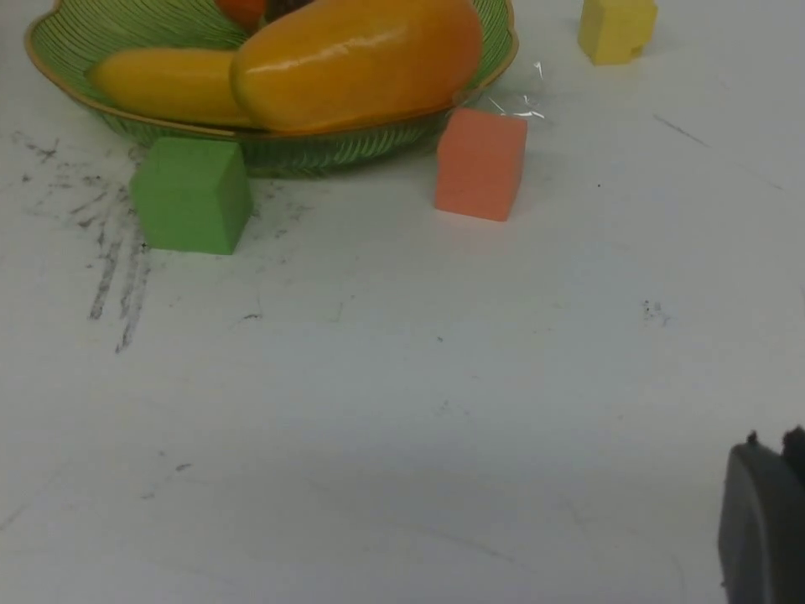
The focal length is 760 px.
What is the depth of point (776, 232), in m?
0.358
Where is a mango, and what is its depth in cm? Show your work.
Position in the image: (357, 64)
Edges: (232, 67), (477, 67)
Size in the image = 477 - 232 = 245 px
Physical size ≈ 11.2 cm
Distance = focal length × physical size / size in the image = 760 × 11.2 / 245 = 34.7 cm
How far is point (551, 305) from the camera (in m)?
0.313
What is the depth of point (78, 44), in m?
0.393
